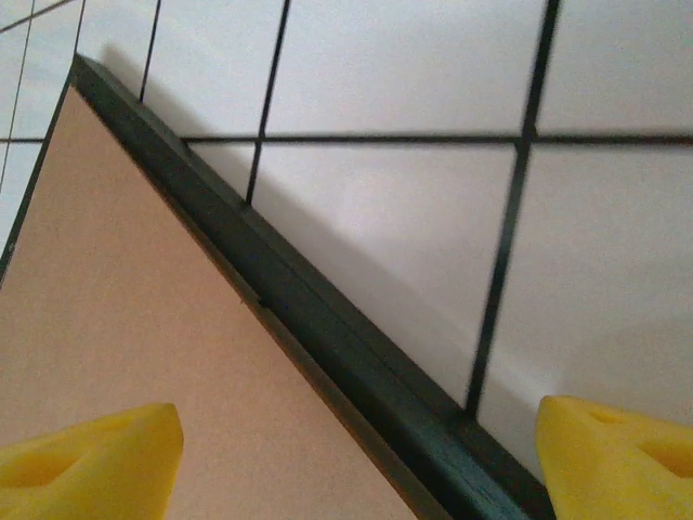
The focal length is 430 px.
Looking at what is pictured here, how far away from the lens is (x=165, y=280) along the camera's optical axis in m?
0.170

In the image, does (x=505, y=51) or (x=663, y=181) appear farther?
(x=505, y=51)

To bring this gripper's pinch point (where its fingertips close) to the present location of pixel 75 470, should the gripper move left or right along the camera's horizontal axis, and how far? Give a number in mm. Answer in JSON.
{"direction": "left", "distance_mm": 43}

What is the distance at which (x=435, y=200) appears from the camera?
0.120m

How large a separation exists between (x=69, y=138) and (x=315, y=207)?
178mm

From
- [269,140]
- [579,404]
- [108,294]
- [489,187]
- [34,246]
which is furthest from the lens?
[34,246]

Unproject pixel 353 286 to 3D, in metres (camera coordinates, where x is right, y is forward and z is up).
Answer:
(0.002, 0.133, -0.007)

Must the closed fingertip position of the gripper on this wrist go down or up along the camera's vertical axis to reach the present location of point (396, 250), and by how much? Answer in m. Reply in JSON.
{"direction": "up", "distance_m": 0.038}

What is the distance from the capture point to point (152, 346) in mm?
171

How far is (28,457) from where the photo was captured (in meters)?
0.070

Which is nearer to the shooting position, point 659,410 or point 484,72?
point 659,410

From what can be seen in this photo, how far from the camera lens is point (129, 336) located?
7.19 inches

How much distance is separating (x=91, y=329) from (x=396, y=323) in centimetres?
16.0

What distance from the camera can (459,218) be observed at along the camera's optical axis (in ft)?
0.378

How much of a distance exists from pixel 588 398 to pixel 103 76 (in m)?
0.264

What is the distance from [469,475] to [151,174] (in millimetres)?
170

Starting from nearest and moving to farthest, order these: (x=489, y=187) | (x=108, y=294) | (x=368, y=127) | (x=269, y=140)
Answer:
1. (x=489, y=187)
2. (x=368, y=127)
3. (x=269, y=140)
4. (x=108, y=294)

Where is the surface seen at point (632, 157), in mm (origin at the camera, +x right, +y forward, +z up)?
(63, 93, 24)

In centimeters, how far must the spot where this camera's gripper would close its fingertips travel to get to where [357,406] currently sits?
2.4

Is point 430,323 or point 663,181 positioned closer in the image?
point 663,181

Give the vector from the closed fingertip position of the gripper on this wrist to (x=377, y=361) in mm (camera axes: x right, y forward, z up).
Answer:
(6, 22, 8)

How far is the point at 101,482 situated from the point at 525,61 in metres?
0.128

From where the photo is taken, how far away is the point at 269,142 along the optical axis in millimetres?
162

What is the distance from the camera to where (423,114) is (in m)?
0.124

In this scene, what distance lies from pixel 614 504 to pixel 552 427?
0.019 m

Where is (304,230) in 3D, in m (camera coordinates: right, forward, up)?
(-0.014, 0.147, 0.012)

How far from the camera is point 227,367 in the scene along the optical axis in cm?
14.3
